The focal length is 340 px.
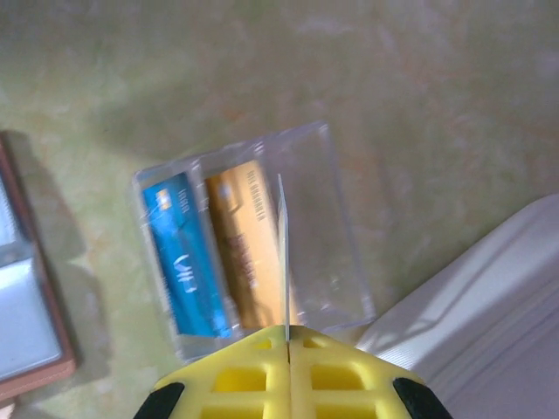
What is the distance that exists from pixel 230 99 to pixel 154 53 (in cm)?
5.7

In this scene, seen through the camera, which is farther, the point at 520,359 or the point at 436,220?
the point at 436,220

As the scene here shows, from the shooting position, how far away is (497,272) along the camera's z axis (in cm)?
19.5

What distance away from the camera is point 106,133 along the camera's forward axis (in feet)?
0.708

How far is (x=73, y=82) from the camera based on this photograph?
21.4cm

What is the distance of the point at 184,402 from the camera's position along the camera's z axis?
2.25 inches

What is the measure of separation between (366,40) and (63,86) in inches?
8.02

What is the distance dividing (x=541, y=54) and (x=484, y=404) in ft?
0.827

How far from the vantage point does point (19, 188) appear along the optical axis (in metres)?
0.209

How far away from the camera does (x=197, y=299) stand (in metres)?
0.188

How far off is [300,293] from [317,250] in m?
0.030

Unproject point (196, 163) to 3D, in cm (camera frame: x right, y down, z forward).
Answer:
(-4.4, -2.4, 17.5)

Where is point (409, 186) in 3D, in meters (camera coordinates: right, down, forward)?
(0.089, -0.017, 0.239)

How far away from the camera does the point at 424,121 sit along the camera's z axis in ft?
0.791

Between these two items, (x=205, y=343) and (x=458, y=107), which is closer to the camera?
(x=205, y=343)

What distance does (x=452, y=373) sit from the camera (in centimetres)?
15.5

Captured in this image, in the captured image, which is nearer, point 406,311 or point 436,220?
point 406,311

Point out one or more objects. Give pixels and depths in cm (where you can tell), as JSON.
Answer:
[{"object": "yellow card", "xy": [244, 243], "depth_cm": 18.3}, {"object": "blue card", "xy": [182, 262], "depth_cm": 19.0}, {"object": "white case", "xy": [490, 289], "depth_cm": 18.6}, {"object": "clear tray", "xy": [327, 219]}, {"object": "thin card", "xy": [282, 254]}]
